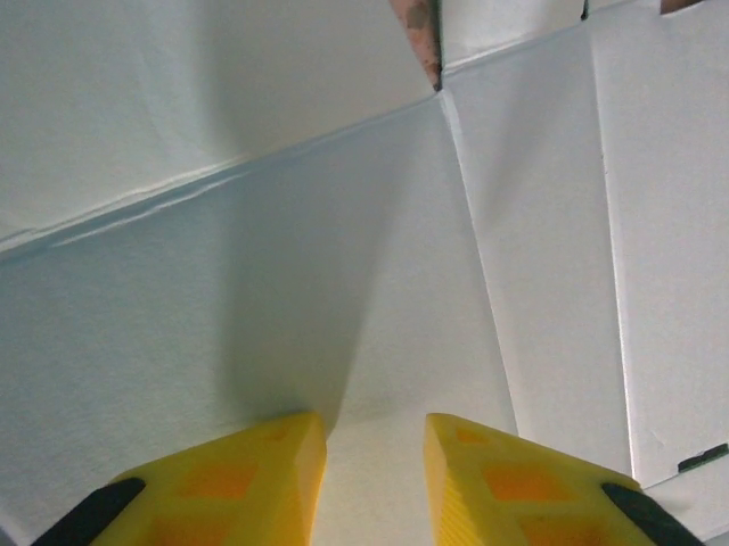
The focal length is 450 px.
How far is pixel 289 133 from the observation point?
7.4 centimetres

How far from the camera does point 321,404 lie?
9.0 cm

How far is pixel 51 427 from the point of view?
0.233ft

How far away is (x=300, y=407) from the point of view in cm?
8.9

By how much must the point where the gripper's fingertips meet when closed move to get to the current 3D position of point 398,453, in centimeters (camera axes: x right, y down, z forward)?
(0.6, 0.7, 0.8)

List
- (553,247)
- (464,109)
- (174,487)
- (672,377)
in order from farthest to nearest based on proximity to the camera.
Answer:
(672,377)
(553,247)
(464,109)
(174,487)

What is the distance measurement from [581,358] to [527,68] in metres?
0.079

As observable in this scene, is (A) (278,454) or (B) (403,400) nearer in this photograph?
(A) (278,454)

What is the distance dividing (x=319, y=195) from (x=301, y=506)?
0.054m

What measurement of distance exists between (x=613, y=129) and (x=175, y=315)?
10.5 centimetres

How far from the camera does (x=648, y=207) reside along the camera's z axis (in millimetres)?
117

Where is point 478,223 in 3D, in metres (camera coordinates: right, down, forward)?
(0.025, -0.011, 0.097)

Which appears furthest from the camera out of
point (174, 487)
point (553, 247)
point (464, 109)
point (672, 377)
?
point (672, 377)

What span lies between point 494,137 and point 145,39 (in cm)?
6.6

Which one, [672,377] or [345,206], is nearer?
[345,206]

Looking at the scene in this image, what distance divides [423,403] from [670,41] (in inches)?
4.08

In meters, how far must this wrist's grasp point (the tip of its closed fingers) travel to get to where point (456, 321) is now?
0.031

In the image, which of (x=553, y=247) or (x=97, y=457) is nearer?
(x=97, y=457)

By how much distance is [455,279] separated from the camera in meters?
0.096

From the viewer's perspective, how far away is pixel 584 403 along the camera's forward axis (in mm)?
129

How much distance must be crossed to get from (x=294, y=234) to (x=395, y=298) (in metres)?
0.025

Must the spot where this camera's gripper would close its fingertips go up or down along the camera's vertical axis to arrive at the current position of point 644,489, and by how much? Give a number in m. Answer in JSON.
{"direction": "down", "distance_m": 0.040}

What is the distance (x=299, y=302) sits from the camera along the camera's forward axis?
0.083 meters

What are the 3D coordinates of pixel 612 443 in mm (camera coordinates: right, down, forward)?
(78, 54, 139)

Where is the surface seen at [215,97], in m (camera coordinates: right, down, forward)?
(-0.023, -0.027, 0.068)

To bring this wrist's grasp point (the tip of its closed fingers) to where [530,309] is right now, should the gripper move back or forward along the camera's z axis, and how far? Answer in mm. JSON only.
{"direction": "forward", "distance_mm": 18}

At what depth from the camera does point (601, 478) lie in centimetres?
6.4
